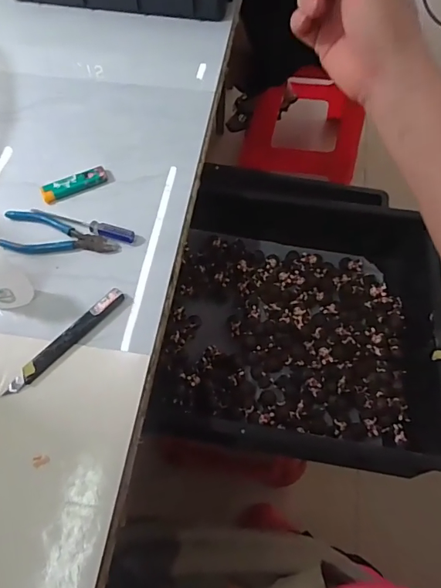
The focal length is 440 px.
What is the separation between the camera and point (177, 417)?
26.20 inches

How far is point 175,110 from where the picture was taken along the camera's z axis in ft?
1.938

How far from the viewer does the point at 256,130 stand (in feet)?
4.358

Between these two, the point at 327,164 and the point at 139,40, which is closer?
the point at 139,40

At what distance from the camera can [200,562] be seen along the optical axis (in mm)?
463

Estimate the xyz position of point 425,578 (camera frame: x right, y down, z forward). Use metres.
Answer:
(0.455, 0.631, 0.988)

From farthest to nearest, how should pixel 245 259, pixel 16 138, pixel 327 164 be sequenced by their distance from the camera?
pixel 327 164
pixel 245 259
pixel 16 138

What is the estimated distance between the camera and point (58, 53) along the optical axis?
3.490ft

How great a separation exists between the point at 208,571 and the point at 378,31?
503 millimetres

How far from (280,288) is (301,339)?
105 mm

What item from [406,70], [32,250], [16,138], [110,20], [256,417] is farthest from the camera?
[110,20]

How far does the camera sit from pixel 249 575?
44.8 cm

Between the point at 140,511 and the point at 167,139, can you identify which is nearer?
the point at 167,139

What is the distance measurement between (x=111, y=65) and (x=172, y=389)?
34.86 inches

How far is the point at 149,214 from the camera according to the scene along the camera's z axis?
504 mm

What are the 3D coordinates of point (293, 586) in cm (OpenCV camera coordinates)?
(6.2, 24.8, 37.6)

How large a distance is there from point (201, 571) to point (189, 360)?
311 millimetres

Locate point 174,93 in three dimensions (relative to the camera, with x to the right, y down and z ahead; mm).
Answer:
(-66, -283, 609)

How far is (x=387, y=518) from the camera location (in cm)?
103.7

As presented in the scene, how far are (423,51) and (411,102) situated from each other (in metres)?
0.032

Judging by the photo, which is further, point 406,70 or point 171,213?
point 171,213

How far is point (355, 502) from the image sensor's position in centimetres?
106.6

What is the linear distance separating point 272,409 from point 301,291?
21.6 centimetres
